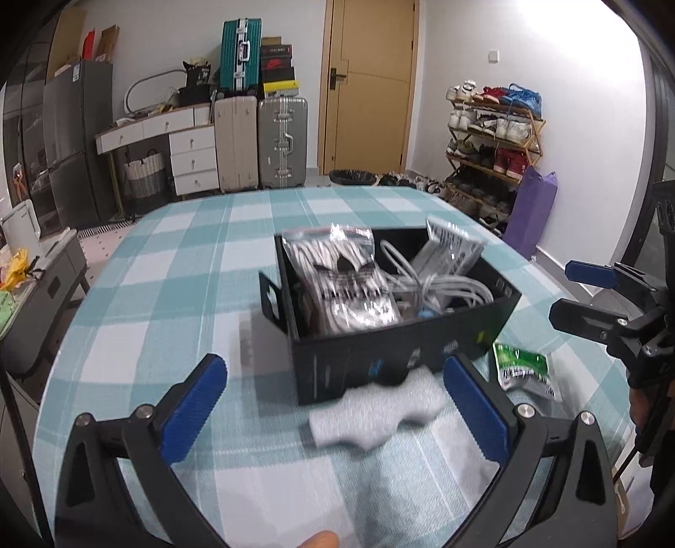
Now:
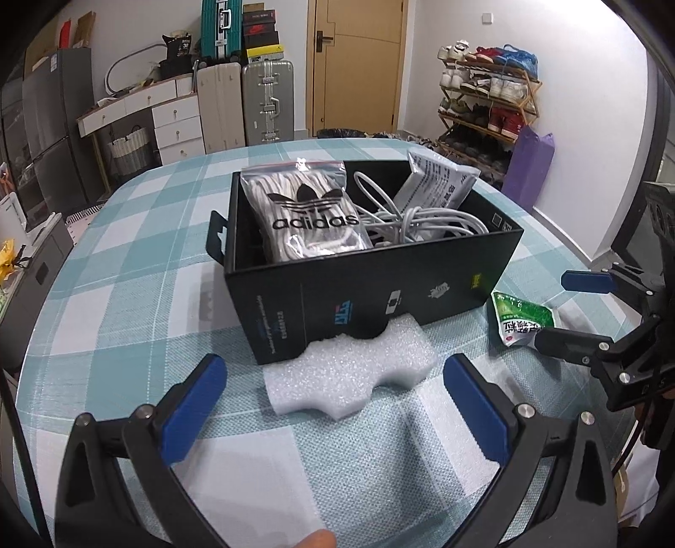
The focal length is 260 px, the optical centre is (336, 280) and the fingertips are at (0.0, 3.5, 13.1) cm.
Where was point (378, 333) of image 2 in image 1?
[400, 381]
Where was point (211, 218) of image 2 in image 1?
[260, 279]
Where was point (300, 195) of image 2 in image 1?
[340, 266]
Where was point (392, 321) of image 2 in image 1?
[412, 371]
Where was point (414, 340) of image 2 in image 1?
[429, 387]
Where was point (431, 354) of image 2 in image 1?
[442, 398]
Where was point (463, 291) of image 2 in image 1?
[469, 344]
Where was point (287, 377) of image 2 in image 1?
[330, 417]
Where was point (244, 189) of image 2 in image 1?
[287, 254]
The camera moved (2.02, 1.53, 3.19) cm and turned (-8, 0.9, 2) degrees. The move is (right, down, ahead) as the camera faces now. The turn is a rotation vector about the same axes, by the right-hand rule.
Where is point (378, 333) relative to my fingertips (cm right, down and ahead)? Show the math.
In image 1: (400, 381)
Lens distortion: too large to triangulate
Depth by eye ≈ 15.6 cm
Right of the camera = (x - centre x) * depth / focal length = (378 - 336) * 15.6 / 260 = 2.5 cm
Down from the camera = (y - centre y) * depth / focal length = (333 - 280) * 15.6 / 260 = 3.2 cm
Offset = (right, down, depth) - fingertips = (2.5, 3.2, 15.6) - (0.0, 3.5, 13.1) = (2.5, -0.3, 2.5) cm
Between the fingers? no
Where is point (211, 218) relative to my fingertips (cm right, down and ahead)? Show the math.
In image 1: (260, 279)
Lens distortion: too large to triangulate
Depth by eye ≈ 14.3 cm
Right of the camera ≈ -7.6 cm
Down from the camera ≈ -3.8 cm
Offset = (right, down, depth) - fingertips = (-7.6, -3.8, 14.3) - (0.0, 3.5, 13.1) = (-7.6, -7.3, 1.2) cm
Between the fingers? no
